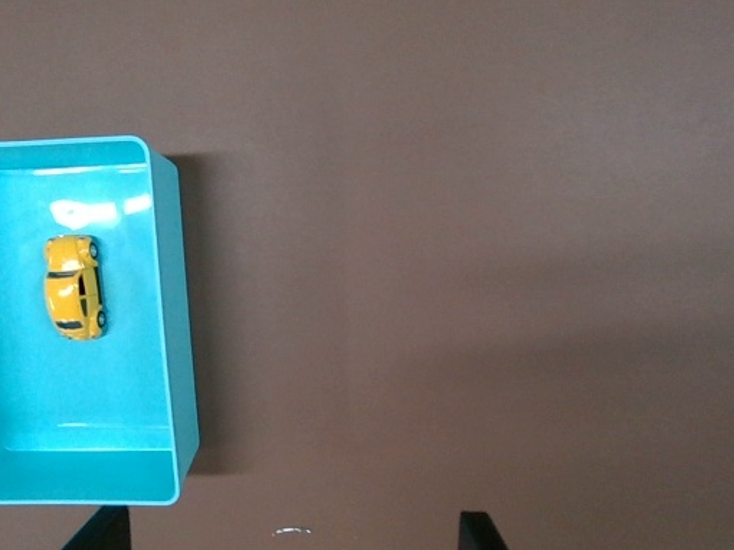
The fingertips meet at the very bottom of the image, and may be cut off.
(1) How deep is the bin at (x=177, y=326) relative to the fingertips, in the gripper's pointing direction (inches)?
Solution: 14.5 inches
(2) Where is the bin vertically relative to where my hand is pointing, in the wrist camera image (inches)?
Solution: up 1.4 inches
(3) For the next grasp on the bin, shift left or shift right?
Solution: left
